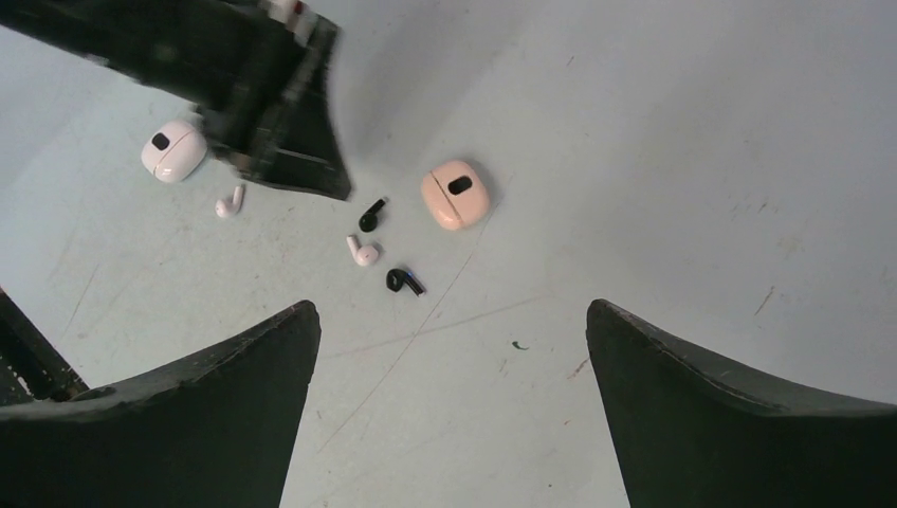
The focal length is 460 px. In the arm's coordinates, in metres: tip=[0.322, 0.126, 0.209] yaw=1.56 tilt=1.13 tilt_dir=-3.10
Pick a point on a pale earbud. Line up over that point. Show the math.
Pale earbud: at (364, 251)
Where the gripper would land: (483, 343)
Gap right in the image ≈ -0.091 m
Gap up in the image ≈ 0.071 m
Image right, in the arm's axes = (cos(yaw), sin(yaw)) = (cos(1.56), sin(1.56)) = (0.011, 1.000)
Image up, in the arm's axes = (-sin(yaw), cos(yaw)) = (-1.000, 0.011)
Move = gap right × image right + gap up × image up = -0.091 × (0.011, 1.000) + 0.071 × (-1.000, 0.011) = (-0.072, -0.090) m
Goal = tip + move = (0.322, 0.126) + (-0.072, -0.090) = (0.250, 0.036) m
Distance to move = √((-0.072)² + (-0.090)²) = 0.115 m
Lined up before moving (within 0.02 m)? 0.115 ≥ 0.02, so no
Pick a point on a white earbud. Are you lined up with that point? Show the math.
White earbud: at (235, 205)
Where the gripper would land: (483, 343)
Gap right in the image ≈ -0.209 m
Gap up in the image ≈ 0.116 m
Image right, in the arm's axes = (cos(yaw), sin(yaw)) = (cos(1.56), sin(1.56)) = (0.011, 1.000)
Image up, in the arm's axes = (-sin(yaw), cos(yaw)) = (-1.000, 0.011)
Move = gap right × image right + gap up × image up = -0.209 × (0.011, 1.000) + 0.116 × (-1.000, 0.011) = (-0.118, -0.208) m
Goal = tip + move = (0.322, 0.126) + (-0.118, -0.208) = (0.204, -0.082) m
Distance to move = √((-0.118)² + (-0.208)²) = 0.239 m
Lined up (within 0.02 m)? 0.239 ≥ 0.02, so no
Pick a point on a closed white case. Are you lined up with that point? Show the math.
Closed white case: at (174, 150)
Where the gripper would land: (483, 343)
Gap right in the image ≈ -0.258 m
Gap up in the image ≈ 0.160 m
Image right, in the arm's axes = (cos(yaw), sin(yaw)) = (cos(1.56), sin(1.56)) = (0.011, 1.000)
Image up, in the arm's axes = (-sin(yaw), cos(yaw)) = (-1.000, 0.011)
Move = gap right × image right + gap up × image up = -0.258 × (0.011, 1.000) + 0.160 × (-1.000, 0.011) = (-0.163, -0.256) m
Goal = tip + move = (0.322, 0.126) + (-0.163, -0.256) = (0.159, -0.130) m
Distance to move = √((-0.163)² + (-0.256)²) = 0.303 m
Lined up (within 0.02 m)? 0.303 ≥ 0.02, so no
